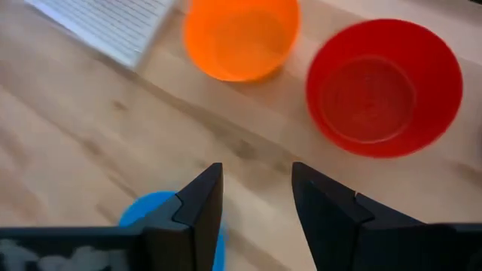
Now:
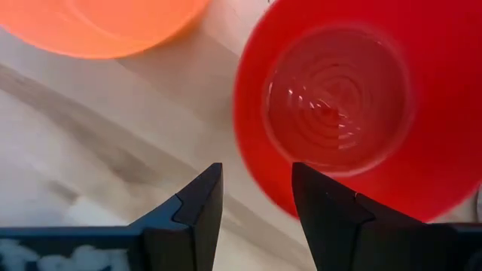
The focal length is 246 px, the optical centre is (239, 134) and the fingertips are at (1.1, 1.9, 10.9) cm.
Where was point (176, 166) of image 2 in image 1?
[272, 147]
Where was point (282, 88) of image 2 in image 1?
[333, 95]
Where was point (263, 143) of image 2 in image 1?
[324, 123]
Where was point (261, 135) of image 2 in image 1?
[323, 119]
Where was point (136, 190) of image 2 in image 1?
[248, 164]
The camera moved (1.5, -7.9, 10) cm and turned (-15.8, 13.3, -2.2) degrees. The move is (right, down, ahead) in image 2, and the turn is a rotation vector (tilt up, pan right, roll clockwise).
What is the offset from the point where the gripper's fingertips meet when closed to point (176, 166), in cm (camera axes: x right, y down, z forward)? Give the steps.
Same point in image 1: (272, 147)
Lens distortion: small
With the camera's turn undone = (272, 147) rotated by (15.8, -13.3, 2.2) degrees = (215, 78)
Parallax in y = 78 - 166 = -88 px
Pixels from centre = 78 - 134 = -56 px
Depth = (focal length · move down - pixels from centre · move ahead) / parallax = (246 · (-7.9) - (-56) · 10) / (-88) = (-1943.4 - (-560)) / (-88) = -1383.4 / (-88) = 15.7 cm
Right of the camera = (x - centre x) · depth / focal length = (176 - 239) · 15.7 / 246 = -4.0 cm
Down from the camera = (y - centre y) · depth / focal length = (166 - 134) · 15.7 / 246 = 2.0 cm
Offset = (right, down, depth) - fingertips = (-4.0, 2.0, 15.7) - (1.1, 1.9, 10.9) = (-5.1, 0.1, 4.8) cm
Is that point where the fingertips would close? no
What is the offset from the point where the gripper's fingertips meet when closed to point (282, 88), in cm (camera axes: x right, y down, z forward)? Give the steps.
Same point in image 1: (333, 95)
Lens distortion: small
With the camera's turn undone = (333, 95) rotated by (15.8, -13.3, 2.2) degrees = (279, 28)
Parallax in y = 28 - 88 = -60 px
Pixels from centre = 28 - 134 = -106 px
Depth = (focal length · move down - pixels from centre · move ahead) / parallax = (246 · (-7.9) - (-106) · 10) / (-60) = (-1943.4 - (-1060)) / (-60) = -883.4 / (-60) = 14.7 cm
Right of the camera = (x - centre x) · depth / focal length = (282 - 239) · 14.7 / 246 = 2.6 cm
Down from the camera = (y - centre y) · depth / focal length = (88 - 134) · 14.7 / 246 = -2.7 cm
Offset = (right, down, depth) - fingertips = (2.6, -2.7, 14.7) - (1.1, 1.9, 10.9) = (1.5, -4.6, 3.8) cm
Is that point where the fingertips would close? no
